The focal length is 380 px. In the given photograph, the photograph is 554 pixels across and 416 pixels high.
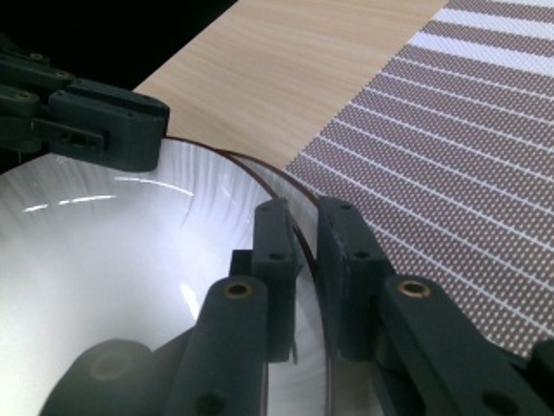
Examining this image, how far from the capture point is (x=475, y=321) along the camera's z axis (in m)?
0.122

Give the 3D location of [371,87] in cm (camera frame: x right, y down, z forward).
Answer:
(5.0, -6.4, 19.9)

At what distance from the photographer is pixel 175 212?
0.169m

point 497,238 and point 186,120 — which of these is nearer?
point 497,238

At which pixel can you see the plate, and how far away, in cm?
(77, 260), 17.5 cm

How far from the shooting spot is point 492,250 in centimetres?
13.3

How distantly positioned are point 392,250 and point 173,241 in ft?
0.310

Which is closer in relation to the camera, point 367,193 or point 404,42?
point 367,193

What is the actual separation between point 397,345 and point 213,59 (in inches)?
10.02

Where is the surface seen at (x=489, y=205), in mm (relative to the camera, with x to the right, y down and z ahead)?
(80, -1, 143)

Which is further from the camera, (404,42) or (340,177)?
(404,42)

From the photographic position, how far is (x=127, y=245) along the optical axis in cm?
17.6

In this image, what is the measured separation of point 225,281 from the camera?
7.2cm

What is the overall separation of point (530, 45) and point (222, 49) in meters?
0.192

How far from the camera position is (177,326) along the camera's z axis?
6.14 inches

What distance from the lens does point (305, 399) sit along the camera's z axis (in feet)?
0.314

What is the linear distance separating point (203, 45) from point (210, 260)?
19.8 cm

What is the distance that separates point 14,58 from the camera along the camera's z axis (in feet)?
0.514
